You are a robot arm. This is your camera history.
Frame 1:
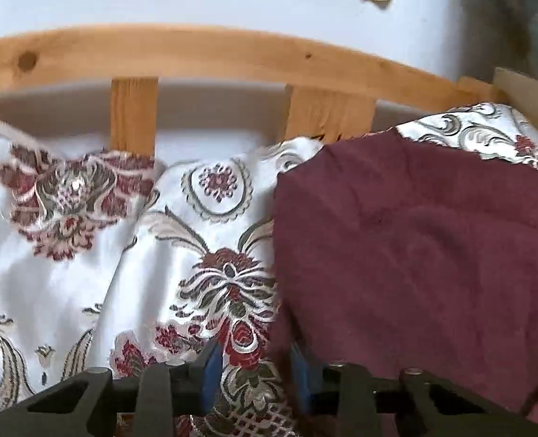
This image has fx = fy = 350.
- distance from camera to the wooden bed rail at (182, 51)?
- 31.2 cm.
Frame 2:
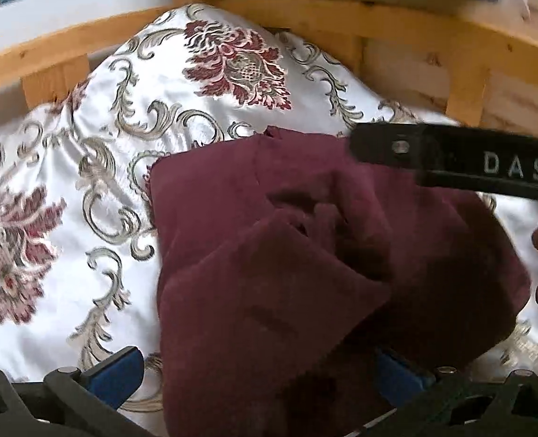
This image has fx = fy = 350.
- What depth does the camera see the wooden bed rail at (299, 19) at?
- 50.0 cm.
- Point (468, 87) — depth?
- 38.2 cm.
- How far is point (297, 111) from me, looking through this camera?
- 45.0 cm.
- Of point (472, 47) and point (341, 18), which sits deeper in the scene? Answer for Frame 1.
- Point (472, 47).
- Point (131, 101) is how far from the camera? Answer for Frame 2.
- 42.0 cm.
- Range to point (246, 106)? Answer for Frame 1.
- 38.7 cm.
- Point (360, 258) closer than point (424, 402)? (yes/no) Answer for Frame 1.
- No.
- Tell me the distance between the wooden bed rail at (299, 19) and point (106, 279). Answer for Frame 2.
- 47.1 cm.
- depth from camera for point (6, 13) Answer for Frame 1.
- 26.1 cm.
